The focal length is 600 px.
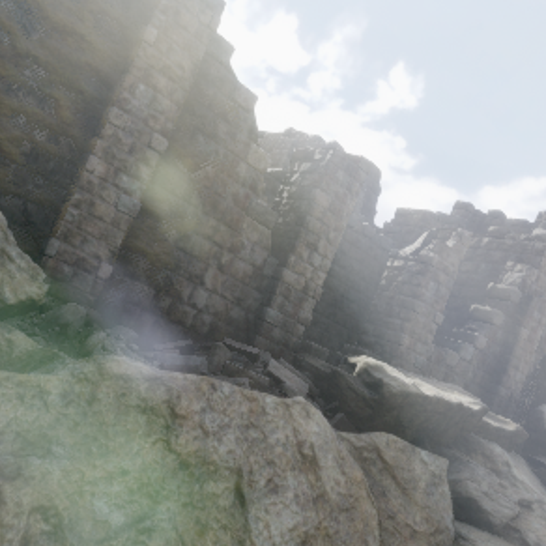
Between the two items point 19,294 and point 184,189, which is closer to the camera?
point 19,294

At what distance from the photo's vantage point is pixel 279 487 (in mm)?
7833

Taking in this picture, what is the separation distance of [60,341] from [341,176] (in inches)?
316

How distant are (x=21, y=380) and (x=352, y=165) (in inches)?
401

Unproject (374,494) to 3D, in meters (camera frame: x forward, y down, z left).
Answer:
(9.73, 3.37, -1.46)

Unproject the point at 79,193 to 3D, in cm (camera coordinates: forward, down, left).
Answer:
(1028, -144, 349)

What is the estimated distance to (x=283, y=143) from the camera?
32.7m

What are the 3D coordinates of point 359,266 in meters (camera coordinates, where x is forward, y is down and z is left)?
(23.50, -0.29, -3.06)

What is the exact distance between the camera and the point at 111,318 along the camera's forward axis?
1146cm

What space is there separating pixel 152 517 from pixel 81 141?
22.1 ft

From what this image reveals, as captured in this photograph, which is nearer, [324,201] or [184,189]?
[184,189]

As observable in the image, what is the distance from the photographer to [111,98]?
1052 cm

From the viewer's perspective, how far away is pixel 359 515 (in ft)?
28.0

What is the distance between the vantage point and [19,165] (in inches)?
384

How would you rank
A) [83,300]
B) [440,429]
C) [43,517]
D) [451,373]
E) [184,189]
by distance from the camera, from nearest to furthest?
1. [43,517]
2. [83,300]
3. [184,189]
4. [440,429]
5. [451,373]

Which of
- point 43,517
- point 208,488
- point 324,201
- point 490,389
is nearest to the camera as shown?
point 43,517

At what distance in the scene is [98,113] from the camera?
34.7ft

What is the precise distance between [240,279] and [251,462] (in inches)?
242

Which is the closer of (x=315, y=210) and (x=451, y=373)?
(x=315, y=210)

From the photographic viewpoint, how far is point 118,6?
10.6 meters

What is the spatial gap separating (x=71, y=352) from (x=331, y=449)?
13.6 feet

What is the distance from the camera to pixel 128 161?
10.8 metres

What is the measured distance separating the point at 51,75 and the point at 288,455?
7.34 metres
